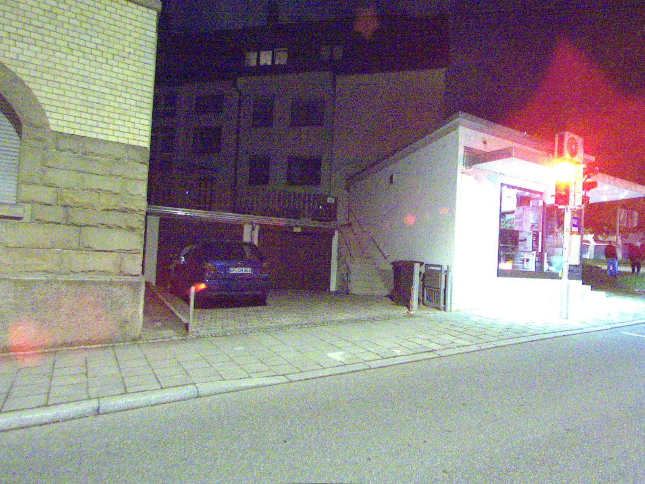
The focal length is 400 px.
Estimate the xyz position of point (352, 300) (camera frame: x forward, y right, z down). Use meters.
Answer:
(9.71, 0.75, 1.38)

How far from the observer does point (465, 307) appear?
8.92 meters

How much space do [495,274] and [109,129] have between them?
8637 mm

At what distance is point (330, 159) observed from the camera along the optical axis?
58.0 feet

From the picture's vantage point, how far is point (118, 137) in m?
5.50

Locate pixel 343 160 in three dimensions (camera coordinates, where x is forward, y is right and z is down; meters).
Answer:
(17.55, 0.92, -3.44)

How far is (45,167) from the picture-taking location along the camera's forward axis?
5.07 m

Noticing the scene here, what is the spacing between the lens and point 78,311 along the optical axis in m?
5.17

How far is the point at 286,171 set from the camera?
1893 cm

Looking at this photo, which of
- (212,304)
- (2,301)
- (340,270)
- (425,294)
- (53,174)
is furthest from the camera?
(340,270)

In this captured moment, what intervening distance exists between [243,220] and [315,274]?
9.87ft

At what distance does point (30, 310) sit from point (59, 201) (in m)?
1.35

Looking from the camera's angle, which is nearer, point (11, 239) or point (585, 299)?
point (11, 239)

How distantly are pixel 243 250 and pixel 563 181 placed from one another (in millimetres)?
6934

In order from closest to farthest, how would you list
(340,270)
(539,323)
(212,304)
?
1. (539,323)
2. (212,304)
3. (340,270)

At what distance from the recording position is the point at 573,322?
7822 mm

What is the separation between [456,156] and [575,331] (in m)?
4.18

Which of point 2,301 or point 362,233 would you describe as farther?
point 362,233

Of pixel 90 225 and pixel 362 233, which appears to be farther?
pixel 362 233

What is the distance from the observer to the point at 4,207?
4.84m

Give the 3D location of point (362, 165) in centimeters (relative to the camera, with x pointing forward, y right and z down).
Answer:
(1744, 176, -324)

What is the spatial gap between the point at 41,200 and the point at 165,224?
277 inches

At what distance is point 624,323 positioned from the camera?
809cm
